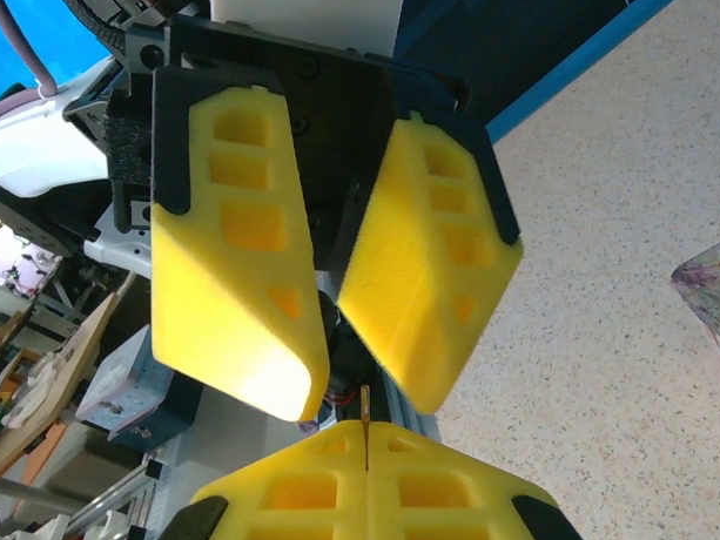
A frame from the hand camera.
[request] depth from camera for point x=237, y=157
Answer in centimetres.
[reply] That's 8.3 centimetres.
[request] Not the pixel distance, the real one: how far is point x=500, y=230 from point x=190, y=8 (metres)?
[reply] 0.138 metres or so.
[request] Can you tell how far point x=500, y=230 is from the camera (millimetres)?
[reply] Looks like 97 millimetres.
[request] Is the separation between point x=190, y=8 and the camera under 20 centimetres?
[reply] yes
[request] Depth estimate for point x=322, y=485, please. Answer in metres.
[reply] Its depth is about 0.072 metres.
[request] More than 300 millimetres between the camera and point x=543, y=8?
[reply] yes
